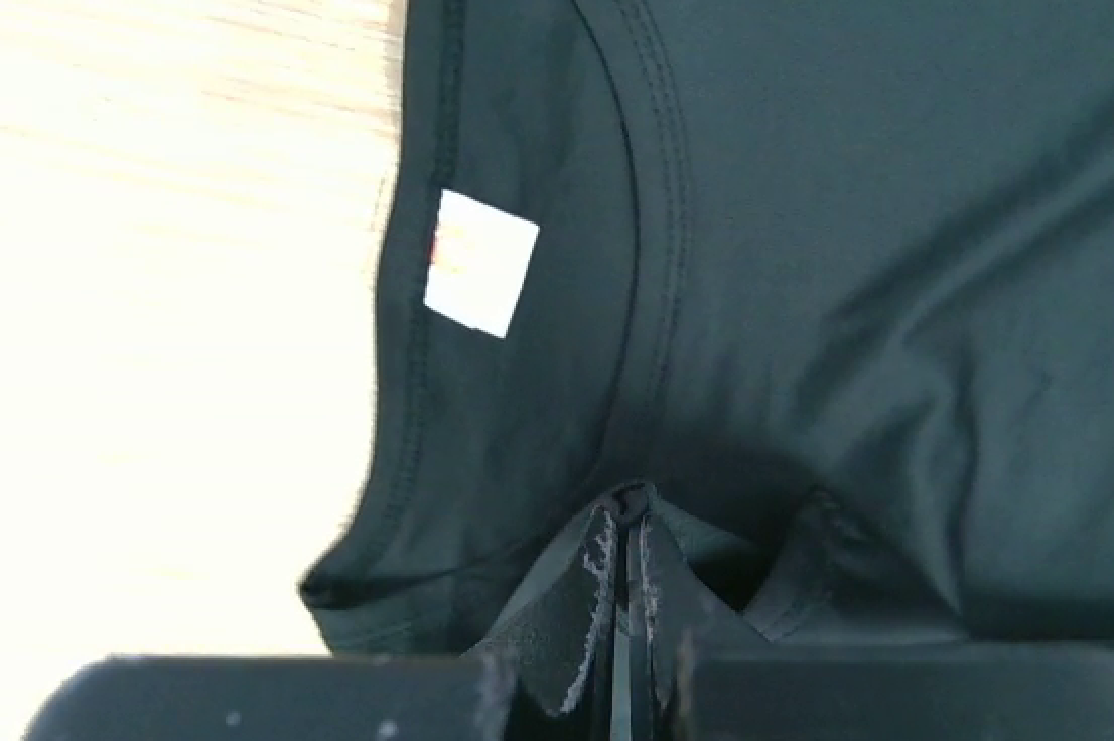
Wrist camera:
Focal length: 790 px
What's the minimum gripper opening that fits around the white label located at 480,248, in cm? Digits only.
2.4
